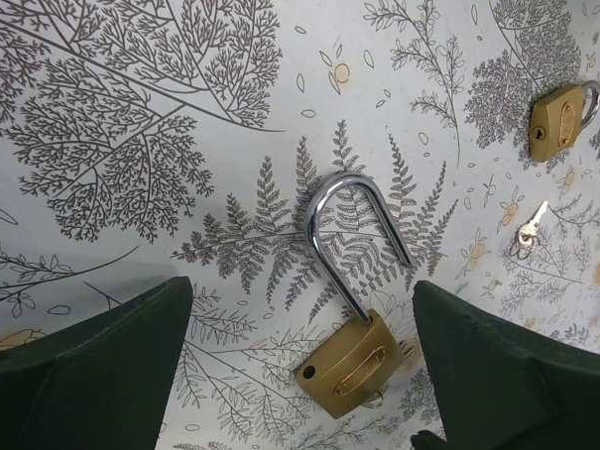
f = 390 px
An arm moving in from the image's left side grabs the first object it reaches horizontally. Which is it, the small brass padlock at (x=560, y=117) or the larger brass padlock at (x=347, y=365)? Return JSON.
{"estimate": "the larger brass padlock"}
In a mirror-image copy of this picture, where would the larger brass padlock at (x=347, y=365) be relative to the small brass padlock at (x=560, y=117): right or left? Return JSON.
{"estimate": "right"}
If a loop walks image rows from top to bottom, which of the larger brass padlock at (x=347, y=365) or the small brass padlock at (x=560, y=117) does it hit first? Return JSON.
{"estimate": "the small brass padlock"}
